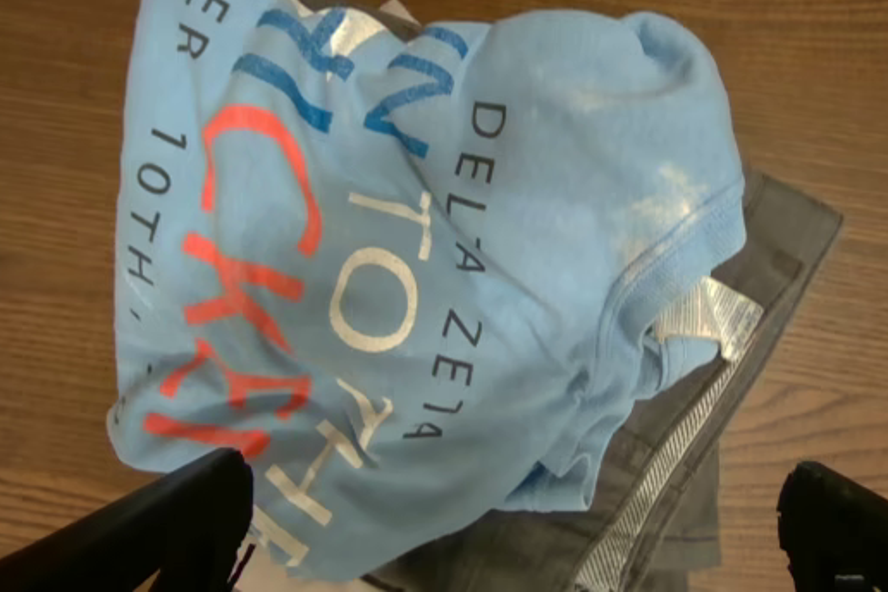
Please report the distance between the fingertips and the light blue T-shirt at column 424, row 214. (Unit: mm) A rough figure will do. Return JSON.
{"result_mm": 121}

